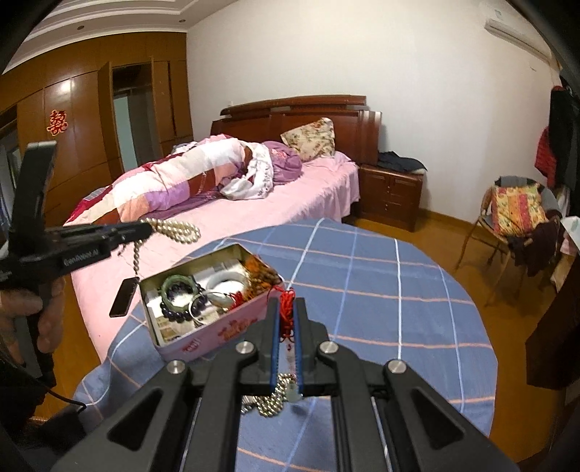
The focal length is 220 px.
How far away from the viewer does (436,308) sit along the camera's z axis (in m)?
0.280

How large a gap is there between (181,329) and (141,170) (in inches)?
41.83

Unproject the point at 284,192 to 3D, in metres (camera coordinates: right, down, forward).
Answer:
(0.011, -0.301, 1.183)

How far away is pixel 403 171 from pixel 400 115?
568mm

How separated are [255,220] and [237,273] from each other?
56.3cm

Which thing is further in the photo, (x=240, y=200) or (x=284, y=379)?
(x=240, y=200)

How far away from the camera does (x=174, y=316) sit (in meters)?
0.296

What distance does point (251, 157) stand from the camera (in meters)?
1.233

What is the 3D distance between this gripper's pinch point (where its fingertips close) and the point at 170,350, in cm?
18.0

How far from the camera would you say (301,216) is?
3.433 feet

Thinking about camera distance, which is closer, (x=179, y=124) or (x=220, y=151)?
(x=220, y=151)

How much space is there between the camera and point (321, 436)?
0.539ft

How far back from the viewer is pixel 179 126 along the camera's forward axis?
2.664 meters

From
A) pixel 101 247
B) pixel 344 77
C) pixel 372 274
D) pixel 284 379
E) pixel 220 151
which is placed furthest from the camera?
pixel 344 77

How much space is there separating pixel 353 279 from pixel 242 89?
107.31 inches

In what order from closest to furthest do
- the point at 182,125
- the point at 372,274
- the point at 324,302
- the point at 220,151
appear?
the point at 324,302
the point at 372,274
the point at 220,151
the point at 182,125

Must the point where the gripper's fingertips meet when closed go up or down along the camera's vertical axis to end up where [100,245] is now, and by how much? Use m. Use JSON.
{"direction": "up", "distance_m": 0.039}

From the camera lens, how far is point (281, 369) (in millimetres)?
240

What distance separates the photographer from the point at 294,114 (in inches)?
73.51

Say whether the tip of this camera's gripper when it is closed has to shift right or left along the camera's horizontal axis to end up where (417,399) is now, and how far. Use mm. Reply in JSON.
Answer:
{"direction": "right", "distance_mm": 42}

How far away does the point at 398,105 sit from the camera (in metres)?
1.462

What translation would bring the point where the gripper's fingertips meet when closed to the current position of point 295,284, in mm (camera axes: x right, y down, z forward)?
(21, 24, 238)

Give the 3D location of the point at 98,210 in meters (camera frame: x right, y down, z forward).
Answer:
(-0.877, -0.181, 0.776)

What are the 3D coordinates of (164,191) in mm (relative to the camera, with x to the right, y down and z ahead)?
(-569, -269, 934)

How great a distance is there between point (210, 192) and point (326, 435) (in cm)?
116.6

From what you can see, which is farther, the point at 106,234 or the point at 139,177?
the point at 139,177

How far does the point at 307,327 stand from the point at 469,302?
1.173ft
